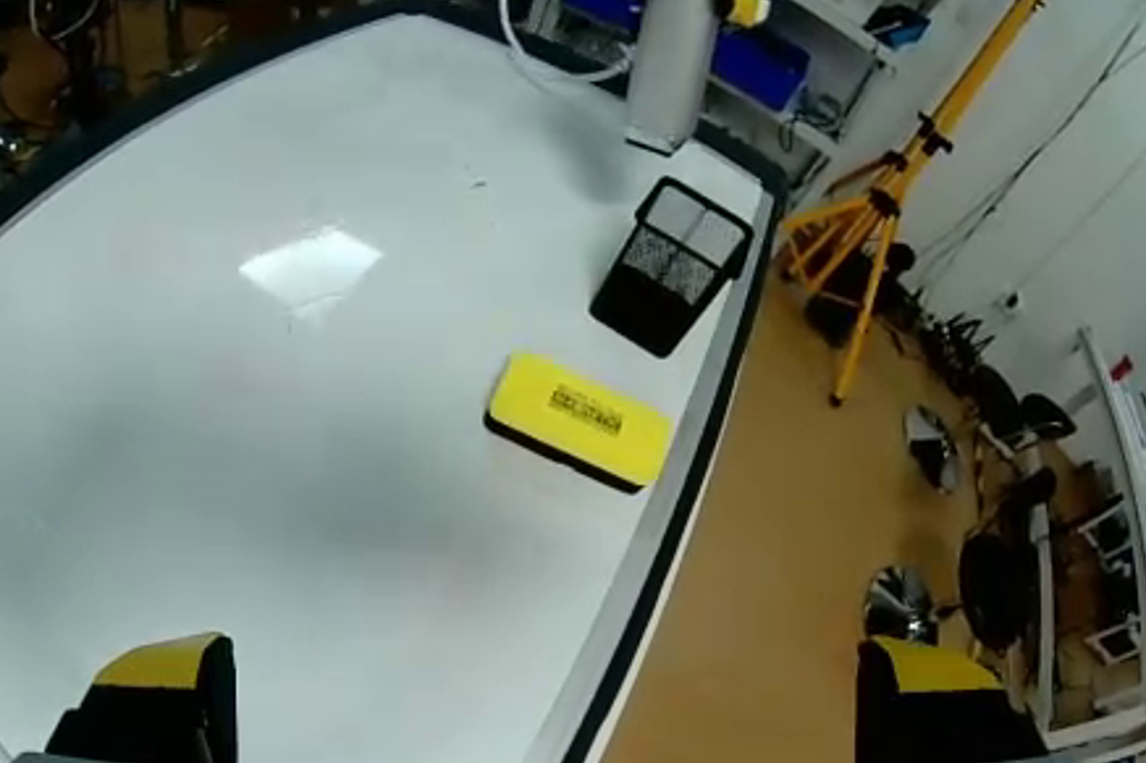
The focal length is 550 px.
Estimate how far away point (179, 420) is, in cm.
27.5
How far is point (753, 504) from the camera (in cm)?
137.7
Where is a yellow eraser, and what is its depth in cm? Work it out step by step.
Location: (552, 410)
Endpoints: (500, 386), (662, 461)
Apparent span = √((662 - 500)² + (461 - 386)²) = 179 px
Actual span ≈ 10.8 cm
Distance from the camera = focal length × actual span / apparent span = 550 × 10.8 / 179 = 33.2 cm
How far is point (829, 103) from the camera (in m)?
1.725
